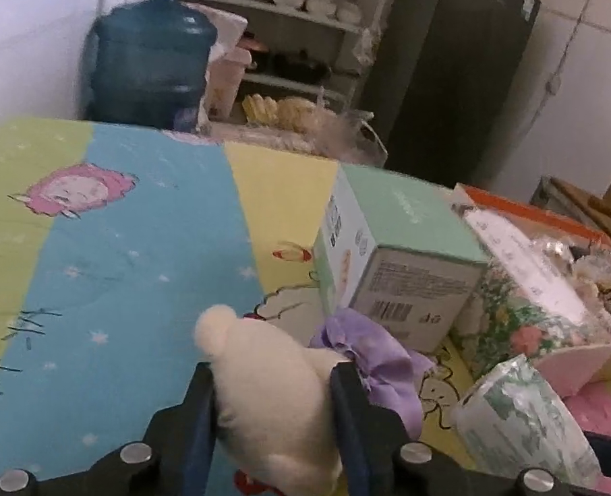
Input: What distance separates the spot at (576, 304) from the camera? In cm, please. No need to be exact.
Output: about 20 cm
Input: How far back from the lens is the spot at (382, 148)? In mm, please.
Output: about 1053 mm
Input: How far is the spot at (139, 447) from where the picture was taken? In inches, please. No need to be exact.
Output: about 3 in
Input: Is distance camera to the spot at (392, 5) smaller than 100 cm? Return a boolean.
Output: false
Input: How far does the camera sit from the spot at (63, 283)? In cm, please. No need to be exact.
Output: about 19 cm
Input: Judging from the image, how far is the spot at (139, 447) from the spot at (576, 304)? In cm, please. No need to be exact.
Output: about 23 cm
